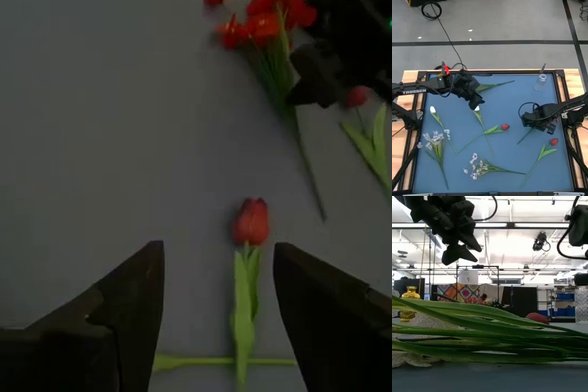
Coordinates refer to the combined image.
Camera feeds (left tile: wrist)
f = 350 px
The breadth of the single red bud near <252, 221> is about 31 mm.
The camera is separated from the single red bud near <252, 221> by 315 mm.
